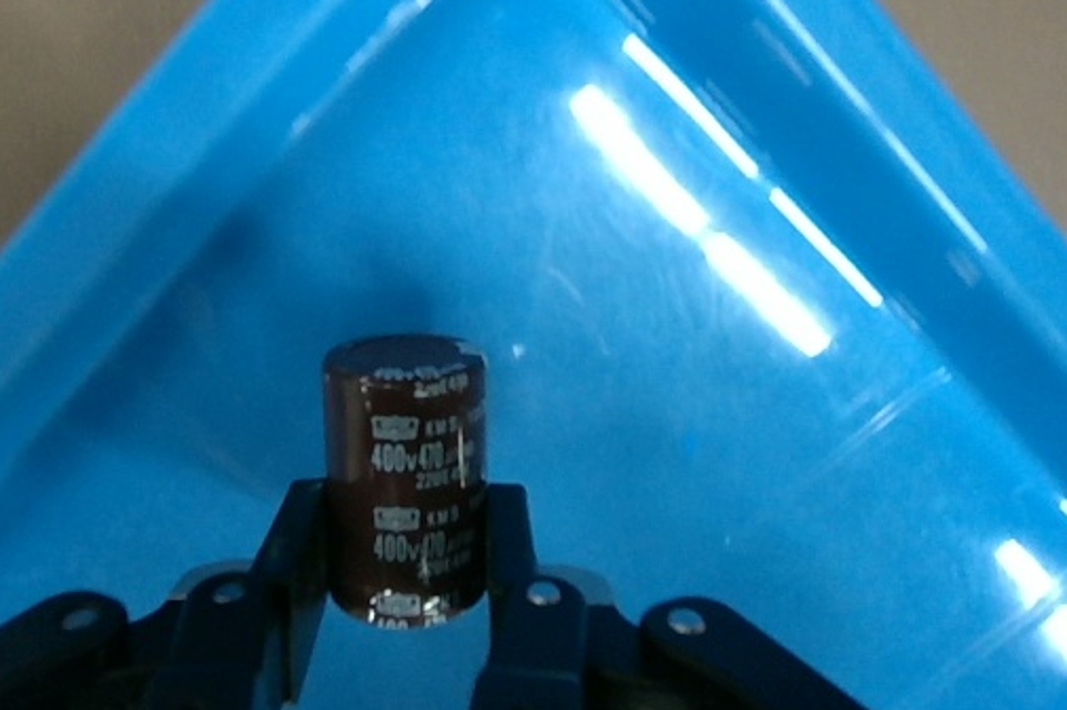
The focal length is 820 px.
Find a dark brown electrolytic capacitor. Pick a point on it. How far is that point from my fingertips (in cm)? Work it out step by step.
Where the fingertips would meet: pixel (405, 559), depth ≈ 16.4 cm
Dark brown electrolytic capacitor: pixel (400, 394), depth ≈ 12.8 cm
Forward = object depth − fingertip depth = 12.8 − 16.4 = -3.6 cm
Right of the fingertips ≈ 0.1 cm
Down from the fingertips ≈ -4.0 cm
Distance = √(forward² + right² + down²) = √((-3.6)² + 0.1² + (-4.0)²) = 5.4 cm
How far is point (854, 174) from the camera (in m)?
0.147
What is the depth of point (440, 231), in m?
0.158
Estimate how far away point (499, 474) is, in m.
0.176
